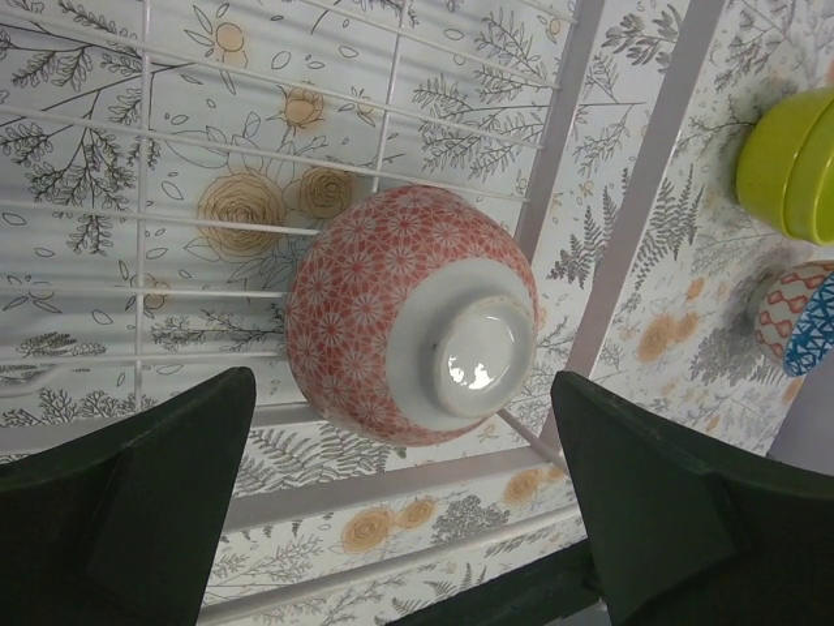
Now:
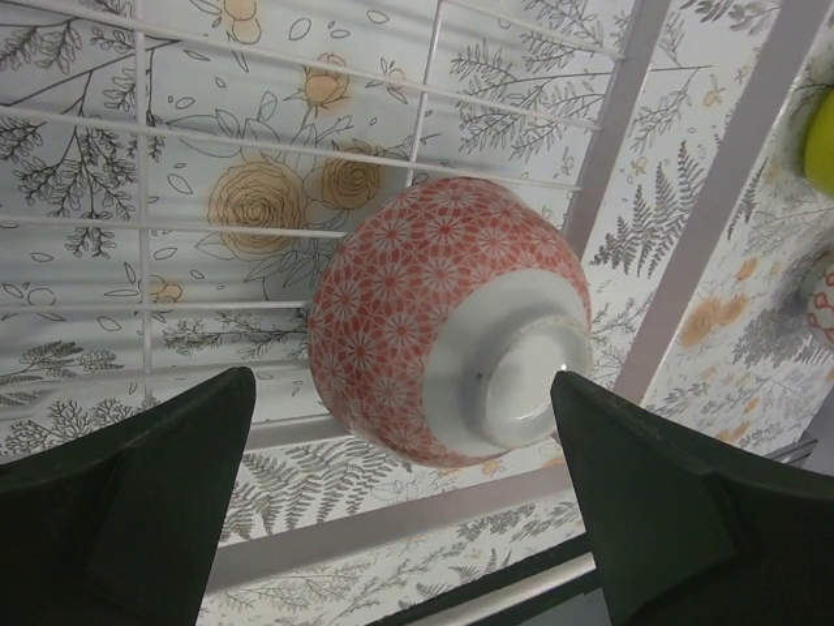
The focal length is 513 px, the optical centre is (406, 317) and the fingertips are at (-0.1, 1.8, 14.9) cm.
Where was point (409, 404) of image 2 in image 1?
[374, 376]
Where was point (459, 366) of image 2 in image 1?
[417, 339]
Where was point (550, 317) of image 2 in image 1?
[496, 297]
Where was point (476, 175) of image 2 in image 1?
[434, 185]
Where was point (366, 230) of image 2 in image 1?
[337, 227]
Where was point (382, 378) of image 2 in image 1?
[350, 353]
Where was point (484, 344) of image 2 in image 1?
[438, 319]
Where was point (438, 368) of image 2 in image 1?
[399, 341]
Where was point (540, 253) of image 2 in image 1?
[487, 245]
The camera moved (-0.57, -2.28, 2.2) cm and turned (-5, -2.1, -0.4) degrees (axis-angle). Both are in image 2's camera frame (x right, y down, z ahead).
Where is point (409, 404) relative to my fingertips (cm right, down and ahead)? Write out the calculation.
Same point in image 1: (374, 376)
Lens distortion: small
With the camera's turn undone = (374, 376) rotated by (5, 2.1, 0.4) degrees = (393, 331)
Parallax in y = 331 − 404 = -73 px
Pixels from centre = 331 − 317 = 14 px
Depth = (focal length × move down − pixels from centre × move ahead) / parallax = (513 × (-2.28) − 14 × 2.2) / (-73) = (-1169.64 − 30.8) / (-73) = -1200.44 / (-73) = 16.4 cm
Right of the camera = (x − centre x) × depth / focal length = (409 − 406) × 16.4 / 513 = 0.1 cm
Down from the camera = (y − centre y) × depth / focal length = (404 − 317) × 16.4 / 513 = 2.8 cm
Offset = (right, down, depth) − fingertips = (0.1, 2.8, 16.4) − (-0.1, 1.8, 14.9) = (0.2, 1.0, 1.5) cm
Is that point where the fingertips would close? maybe
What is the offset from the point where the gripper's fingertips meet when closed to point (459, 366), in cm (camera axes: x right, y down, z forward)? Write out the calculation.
Same point in image 1: (417, 339)
Lens distortion: small
With the camera's turn undone = (417, 339) rotated by (5, 2.1, 0.4) degrees = (436, 294)
Parallax in y = 294 − 366 = -72 px
Pixels from centre = 294 − 317 = -23 px
Depth = (focal length × move down − pixels from centre × move ahead) / parallax = (513 × (-2.28) − (-23) × 2.2) / (-72) = (-1169.64 − (-50.6)) / (-72) = -1119.04 / (-72) = 15.5 cm
Right of the camera = (x − centre x) × depth / focal length = (459 − 406) × 15.5 / 513 = 1.6 cm
Down from the camera = (y − centre y) × depth / focal length = (366 − 317) × 15.5 / 513 = 1.5 cm
Offset = (right, down, depth) − fingertips = (1.6, 1.5, 15.5) − (-0.1, 1.8, 14.9) = (1.7, -0.3, 0.6) cm
Is that point where the fingertips would close? maybe
